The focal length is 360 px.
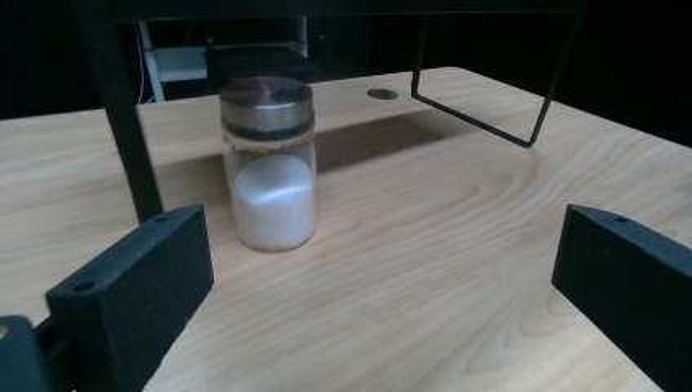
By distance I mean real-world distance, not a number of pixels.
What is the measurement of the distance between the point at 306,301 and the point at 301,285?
13mm

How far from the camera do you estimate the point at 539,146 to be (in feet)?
1.41

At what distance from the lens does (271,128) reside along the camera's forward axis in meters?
0.20

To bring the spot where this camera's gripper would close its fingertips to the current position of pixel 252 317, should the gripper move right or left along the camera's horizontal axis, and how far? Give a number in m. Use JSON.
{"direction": "left", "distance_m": 0.062}

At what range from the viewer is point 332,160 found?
1.164 feet

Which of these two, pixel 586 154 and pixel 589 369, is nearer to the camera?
pixel 589 369

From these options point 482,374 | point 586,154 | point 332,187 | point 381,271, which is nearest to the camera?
point 482,374

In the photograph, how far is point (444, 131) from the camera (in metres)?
0.45

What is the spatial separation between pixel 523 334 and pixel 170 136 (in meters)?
0.36

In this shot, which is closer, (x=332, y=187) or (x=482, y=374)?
(x=482, y=374)

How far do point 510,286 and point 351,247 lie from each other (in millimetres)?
108

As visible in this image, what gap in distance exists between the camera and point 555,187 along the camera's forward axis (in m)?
0.35

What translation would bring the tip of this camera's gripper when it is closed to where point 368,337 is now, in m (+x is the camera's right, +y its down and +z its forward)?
(0.003, 0.069, 0.079)

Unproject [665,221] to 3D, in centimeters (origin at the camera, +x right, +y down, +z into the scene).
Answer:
(28.4, 2.2, 31.3)

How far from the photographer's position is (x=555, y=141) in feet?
1.47

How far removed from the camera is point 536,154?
411 millimetres

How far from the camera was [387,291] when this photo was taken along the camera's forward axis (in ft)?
0.72

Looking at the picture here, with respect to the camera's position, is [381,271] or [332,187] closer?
[381,271]

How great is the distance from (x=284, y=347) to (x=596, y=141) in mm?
478

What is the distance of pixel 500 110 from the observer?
53.5 cm

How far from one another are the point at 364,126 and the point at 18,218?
33.3 cm

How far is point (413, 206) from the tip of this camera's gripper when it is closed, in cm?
19.2

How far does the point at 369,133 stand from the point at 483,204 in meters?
0.17

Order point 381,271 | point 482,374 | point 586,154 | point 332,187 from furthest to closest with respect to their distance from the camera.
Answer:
1. point 586,154
2. point 332,187
3. point 381,271
4. point 482,374

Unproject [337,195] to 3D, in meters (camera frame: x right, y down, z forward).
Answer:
(-0.008, -0.001, 0.305)

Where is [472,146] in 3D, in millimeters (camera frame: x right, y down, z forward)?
(148, -59, 414)

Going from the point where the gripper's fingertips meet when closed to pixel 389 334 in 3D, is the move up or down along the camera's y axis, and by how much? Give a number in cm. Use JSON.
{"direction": "down", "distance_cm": 6.8}
